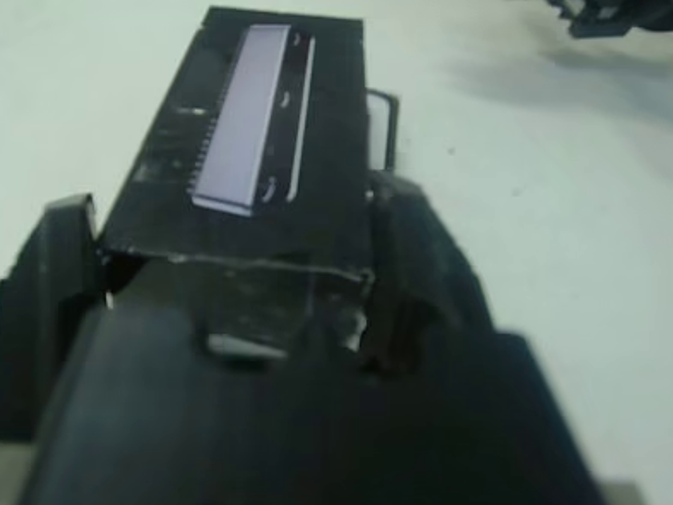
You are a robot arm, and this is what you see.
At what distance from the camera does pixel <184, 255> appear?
87 mm.
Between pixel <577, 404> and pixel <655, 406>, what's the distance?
31 mm.
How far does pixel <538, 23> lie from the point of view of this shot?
345 mm.
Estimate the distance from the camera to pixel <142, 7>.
240 mm.
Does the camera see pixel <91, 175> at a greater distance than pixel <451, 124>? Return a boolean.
False
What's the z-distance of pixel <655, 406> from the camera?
191 mm.
